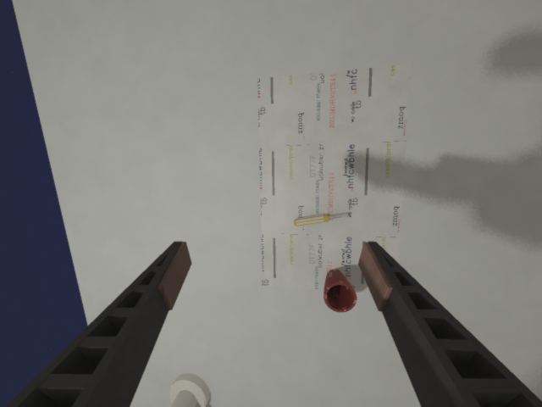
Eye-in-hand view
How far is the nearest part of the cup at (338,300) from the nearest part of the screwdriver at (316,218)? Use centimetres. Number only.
9.0
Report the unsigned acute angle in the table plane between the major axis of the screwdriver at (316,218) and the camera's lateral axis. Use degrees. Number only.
11
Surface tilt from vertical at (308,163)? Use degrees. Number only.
90
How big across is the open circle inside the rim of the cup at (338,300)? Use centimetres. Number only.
4.2
